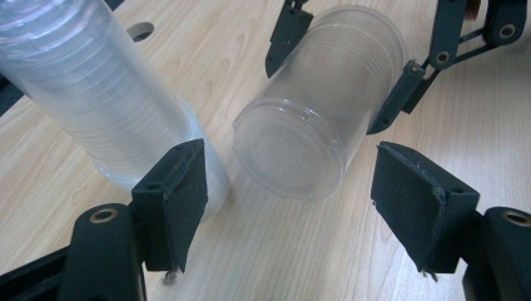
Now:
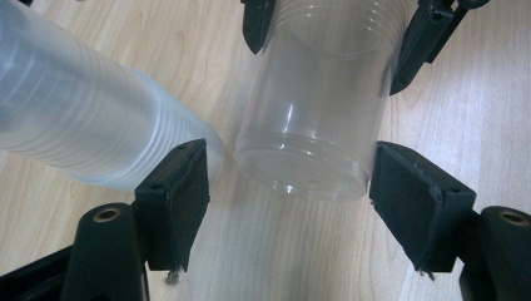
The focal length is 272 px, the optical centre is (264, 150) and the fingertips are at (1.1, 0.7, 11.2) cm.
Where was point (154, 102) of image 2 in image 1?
[187, 123]
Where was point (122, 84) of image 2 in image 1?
[164, 96]
